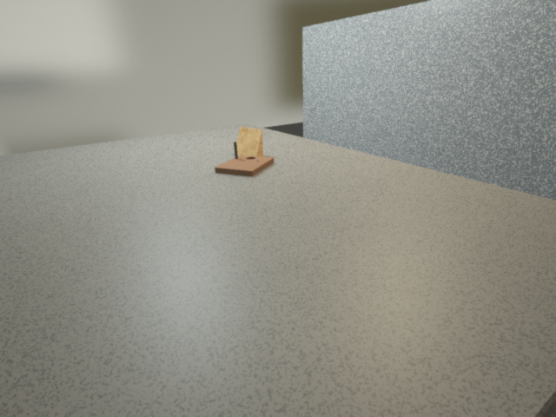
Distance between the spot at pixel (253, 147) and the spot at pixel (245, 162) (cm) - 8.9 centimetres
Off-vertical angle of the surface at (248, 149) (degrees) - 21 deg
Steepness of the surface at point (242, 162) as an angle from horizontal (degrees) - 2 deg
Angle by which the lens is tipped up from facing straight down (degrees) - 66 deg
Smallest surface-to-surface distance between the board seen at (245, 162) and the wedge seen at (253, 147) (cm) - 2.0 centimetres
